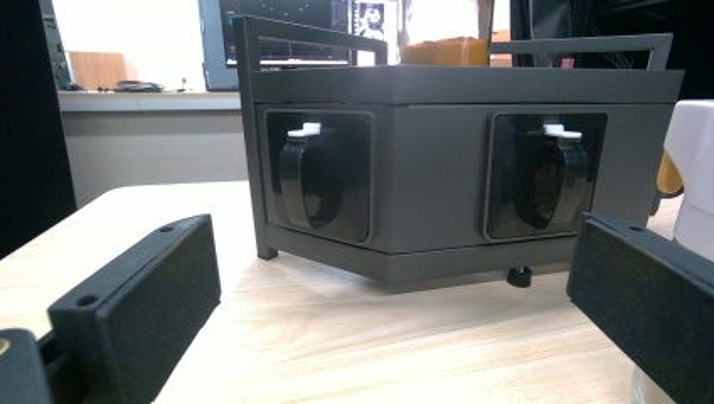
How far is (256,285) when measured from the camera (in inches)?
8.75

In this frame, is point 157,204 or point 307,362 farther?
point 157,204

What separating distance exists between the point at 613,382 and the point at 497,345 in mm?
45

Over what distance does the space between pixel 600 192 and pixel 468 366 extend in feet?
0.46

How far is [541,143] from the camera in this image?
19.6 cm

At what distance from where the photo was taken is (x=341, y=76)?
0.19m

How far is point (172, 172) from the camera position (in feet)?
4.97

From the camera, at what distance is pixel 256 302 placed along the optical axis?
0.20 meters

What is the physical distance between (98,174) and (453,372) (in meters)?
1.68

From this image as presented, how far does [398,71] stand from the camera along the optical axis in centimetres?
17.4

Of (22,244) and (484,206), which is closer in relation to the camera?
(484,206)

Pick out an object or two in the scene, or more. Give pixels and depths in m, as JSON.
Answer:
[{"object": "grey tray", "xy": [421, 169], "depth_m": 0.189}]

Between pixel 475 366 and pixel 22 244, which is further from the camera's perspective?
pixel 22 244

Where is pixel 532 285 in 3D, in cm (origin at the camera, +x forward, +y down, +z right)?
(22.5, 5.2, 11.0)

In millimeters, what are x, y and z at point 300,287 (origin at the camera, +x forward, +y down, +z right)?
(221, 52, -33)

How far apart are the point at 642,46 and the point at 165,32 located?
396.5 centimetres

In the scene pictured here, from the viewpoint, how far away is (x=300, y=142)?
0.618 ft

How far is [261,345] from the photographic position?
16.8cm
